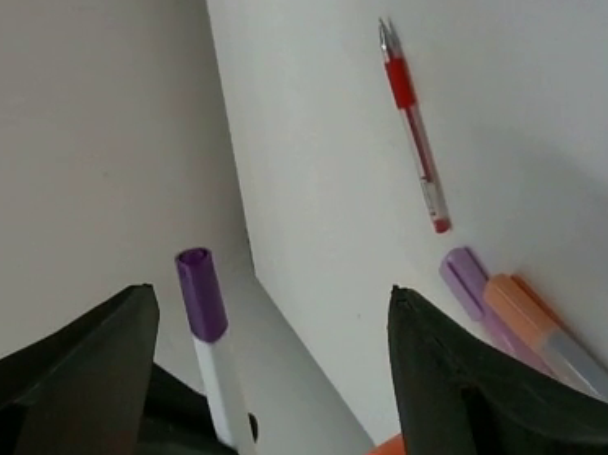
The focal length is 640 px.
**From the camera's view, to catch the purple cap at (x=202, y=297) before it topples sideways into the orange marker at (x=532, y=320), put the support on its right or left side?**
Right.

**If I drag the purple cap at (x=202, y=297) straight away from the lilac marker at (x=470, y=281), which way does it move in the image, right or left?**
Left.

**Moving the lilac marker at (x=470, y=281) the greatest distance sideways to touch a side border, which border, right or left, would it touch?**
Left.

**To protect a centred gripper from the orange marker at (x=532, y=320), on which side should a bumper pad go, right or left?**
Right.

